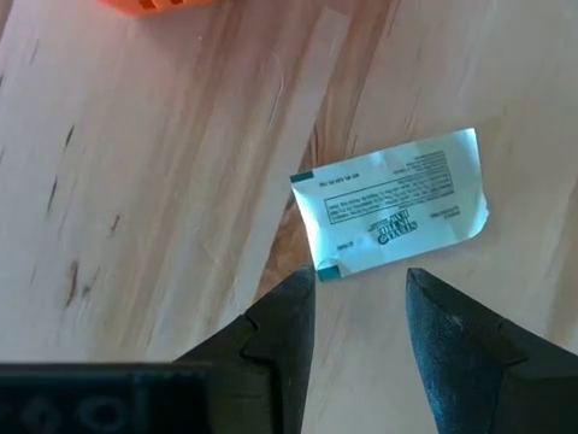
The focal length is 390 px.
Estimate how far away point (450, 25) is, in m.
0.125
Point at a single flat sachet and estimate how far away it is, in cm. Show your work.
Position in the image: (390, 206)
Edges: (306, 229), (480, 178)
Size in pixels = sqrt((480 - 306)^2 + (229 - 178)^2) = 181 px
Physical size ≈ 6.0 cm
Depth = focal length * physical size / size in pixels = 390 * 6.0 / 181 = 12.9 cm
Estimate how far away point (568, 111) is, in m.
0.135
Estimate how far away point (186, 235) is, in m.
0.115
